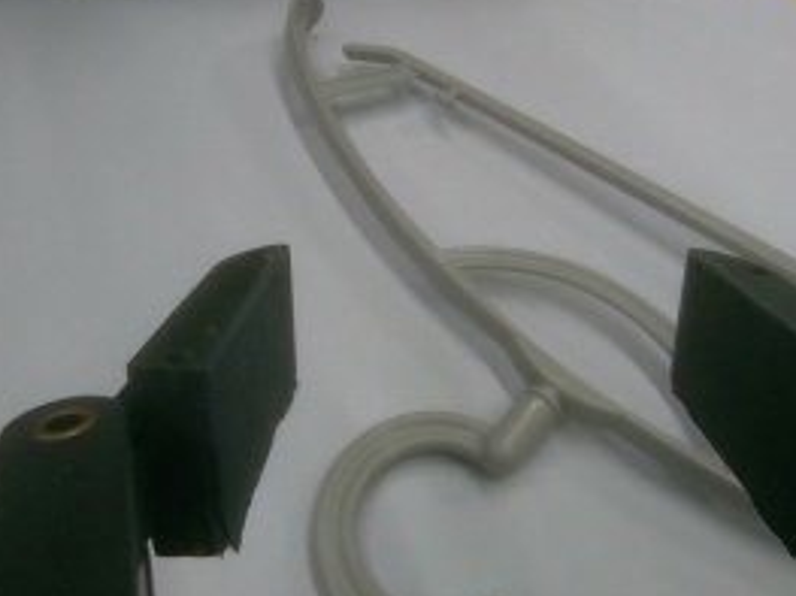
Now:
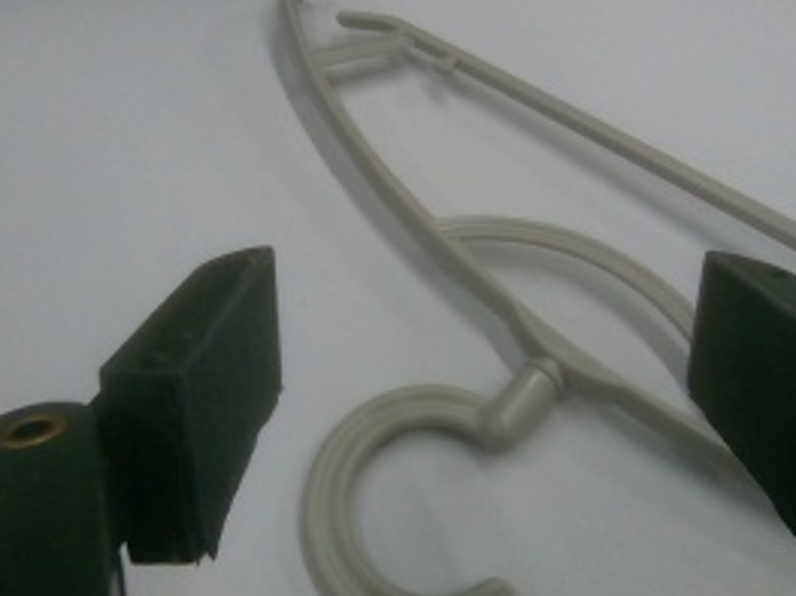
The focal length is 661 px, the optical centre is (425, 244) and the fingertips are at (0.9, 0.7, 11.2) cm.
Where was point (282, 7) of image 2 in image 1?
[290, 39]
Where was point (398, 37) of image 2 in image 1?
[401, 70]
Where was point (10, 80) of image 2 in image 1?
[26, 108]
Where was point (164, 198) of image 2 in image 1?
[175, 223]
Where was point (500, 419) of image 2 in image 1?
[502, 444]
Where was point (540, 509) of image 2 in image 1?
[539, 533]
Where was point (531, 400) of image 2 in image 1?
[530, 426]
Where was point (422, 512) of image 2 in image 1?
[426, 535]
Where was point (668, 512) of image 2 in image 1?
[662, 536]
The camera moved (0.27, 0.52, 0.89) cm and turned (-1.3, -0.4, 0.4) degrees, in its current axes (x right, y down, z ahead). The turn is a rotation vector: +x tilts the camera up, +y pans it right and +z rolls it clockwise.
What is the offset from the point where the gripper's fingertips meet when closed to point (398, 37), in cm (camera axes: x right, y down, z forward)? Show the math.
In image 1: (401, 70)
Lens distortion: small
Without the rotation = (401, 70) rotated by (1.3, 0.4, -0.4) degrees = (404, 54)
Shift in y = 54 - 37 = 17 px
Pixels from centre = 54 - 244 = -190 px
Depth = (focal length * move down - pixels from centre * move ahead) / shift = (661 * 0.52 - (-190) * 0.89) / 17 = (343.72 - (-169.1)) / 17 = 512.82 / 17 = 30.2 cm
Right of the camera = (x - centre x) * depth / focal length = (398 - 425) * 30.2 / 661 = -1.2 cm
Down from the camera = (y - centre y) * depth / focal length = (37 - 244) * 30.2 / 661 = -9.5 cm
From the fingertips = (right, down, depth) - fingertips = (-1.2, -9.5, 30.2) - (0.9, 0.7, 11.2) = (-2.1, -10.2, 19.0) cm
If I closed now, would that point be between the fingertips? no
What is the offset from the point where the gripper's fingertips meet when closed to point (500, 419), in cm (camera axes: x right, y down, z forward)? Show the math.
In image 1: (502, 444)
Lens distortion: small
Without the rotation = (502, 444) rotated by (1.3, 0.4, -0.4) degrees = (507, 427)
Shift in y = 427 - 419 = 8 px, too small to triangulate
Depth: about 18.4 cm
Right of the camera = (x - centre x) * depth / focal length = (500 - 425) * 18.4 / 661 = 2.1 cm
Down from the camera = (y - centre y) * depth / focal length = (419 - 244) * 18.4 / 661 = 4.9 cm
From the fingertips = (right, down, depth) - fingertips = (2.1, 4.9, 18.4) - (0.9, 0.7, 11.2) = (1.2, 4.2, 7.2) cm
If I closed now, would that point be between the fingertips? no
